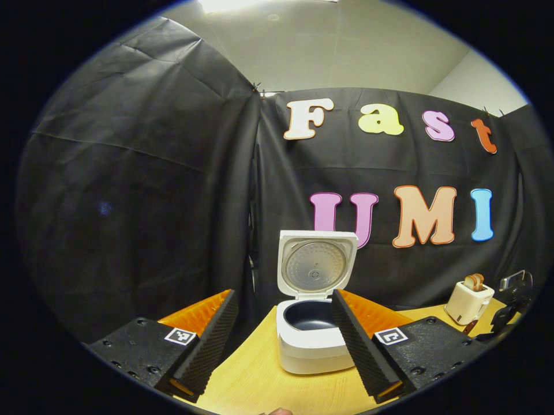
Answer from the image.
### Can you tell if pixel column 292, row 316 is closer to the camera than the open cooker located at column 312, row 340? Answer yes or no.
No

